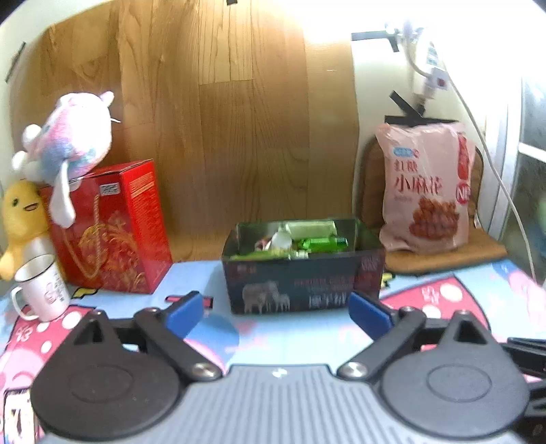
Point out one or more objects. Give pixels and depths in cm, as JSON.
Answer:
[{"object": "snack box", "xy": [304, 283], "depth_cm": 30.6}]

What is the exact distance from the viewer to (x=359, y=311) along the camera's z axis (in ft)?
0.406

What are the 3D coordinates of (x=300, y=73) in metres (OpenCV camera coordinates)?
(0.034, -0.264, 0.357)

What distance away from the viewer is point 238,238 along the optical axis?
39.5 cm

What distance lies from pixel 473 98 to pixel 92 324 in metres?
0.741

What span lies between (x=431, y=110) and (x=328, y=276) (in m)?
0.425

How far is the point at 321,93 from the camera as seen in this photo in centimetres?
37.3

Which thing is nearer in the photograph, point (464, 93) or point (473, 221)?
point (464, 93)

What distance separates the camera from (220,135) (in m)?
0.391

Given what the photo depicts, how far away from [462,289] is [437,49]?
451 millimetres

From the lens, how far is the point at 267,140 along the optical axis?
40.3 cm

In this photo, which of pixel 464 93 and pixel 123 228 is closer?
pixel 123 228

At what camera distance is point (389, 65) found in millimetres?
376

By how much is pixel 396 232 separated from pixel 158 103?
48.3cm

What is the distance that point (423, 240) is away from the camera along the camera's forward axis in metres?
0.422

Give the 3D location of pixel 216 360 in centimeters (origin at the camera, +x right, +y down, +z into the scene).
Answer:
(-7.1, 14.2, 25.5)

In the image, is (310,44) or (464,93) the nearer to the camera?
(310,44)

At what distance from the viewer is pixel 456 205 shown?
39.1cm
